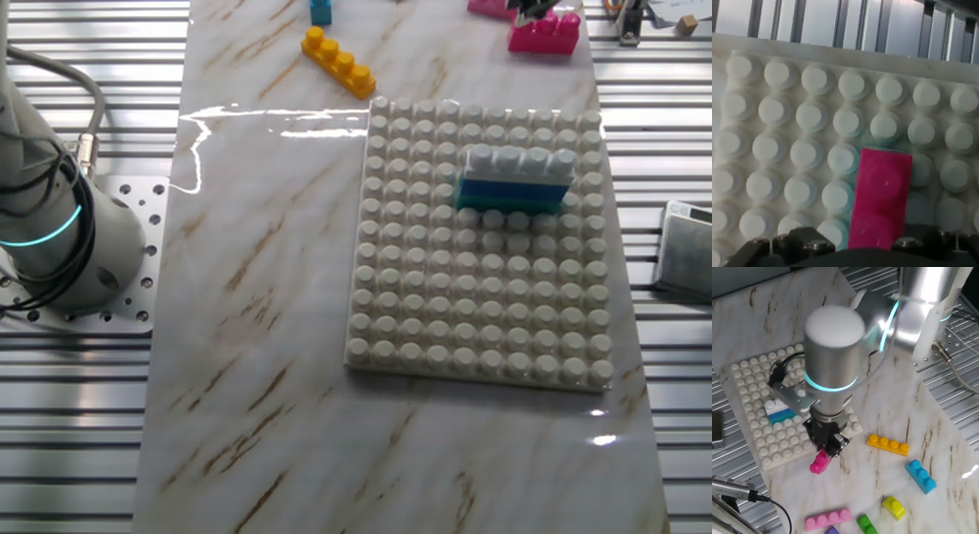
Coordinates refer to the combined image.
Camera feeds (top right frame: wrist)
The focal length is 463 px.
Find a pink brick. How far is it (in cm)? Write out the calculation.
Location: (881, 192)
Opposite edges: (855, 197), (906, 204)
Apparent span = √((906 - 855)² + (204 - 197)²) = 51 px
Real span ≈ 3.0 cm
Depth = focal length × real span / apparent span = 463 × 3.0 / 51 = 27.2 cm
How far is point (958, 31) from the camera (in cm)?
43.3
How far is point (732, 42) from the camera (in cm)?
43.1
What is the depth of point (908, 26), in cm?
43.3
